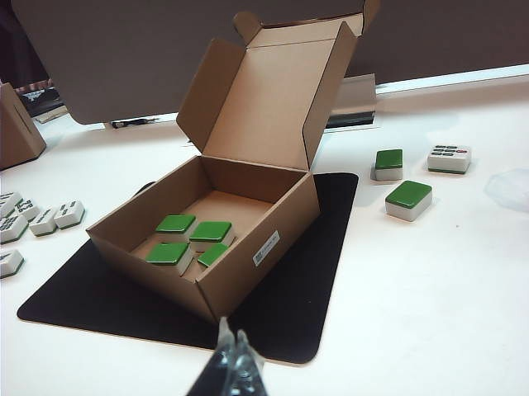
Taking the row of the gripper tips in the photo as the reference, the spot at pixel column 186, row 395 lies below it.
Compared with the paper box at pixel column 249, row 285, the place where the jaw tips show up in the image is lower.
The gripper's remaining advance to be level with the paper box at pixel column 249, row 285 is 21.1 centimetres.
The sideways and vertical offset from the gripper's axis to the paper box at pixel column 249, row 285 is 1.5 centimetres to the left and 19.0 centimetres down.
